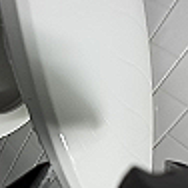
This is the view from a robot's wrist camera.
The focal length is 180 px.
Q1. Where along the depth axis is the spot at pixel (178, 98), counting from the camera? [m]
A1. ~0.429 metres.

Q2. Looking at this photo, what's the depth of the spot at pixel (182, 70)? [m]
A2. ~0.423 metres.

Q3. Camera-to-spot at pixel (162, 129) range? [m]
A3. ~0.446 metres.

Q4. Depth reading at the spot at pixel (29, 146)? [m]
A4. ~0.600 metres.

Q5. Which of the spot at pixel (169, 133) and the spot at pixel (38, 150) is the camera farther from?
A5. The spot at pixel (38, 150).

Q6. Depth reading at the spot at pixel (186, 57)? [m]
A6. ~0.420 metres.

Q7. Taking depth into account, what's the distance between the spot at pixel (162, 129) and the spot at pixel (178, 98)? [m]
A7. ~0.079 metres.

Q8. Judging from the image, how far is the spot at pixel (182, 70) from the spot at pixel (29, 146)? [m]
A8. ~0.516 metres.

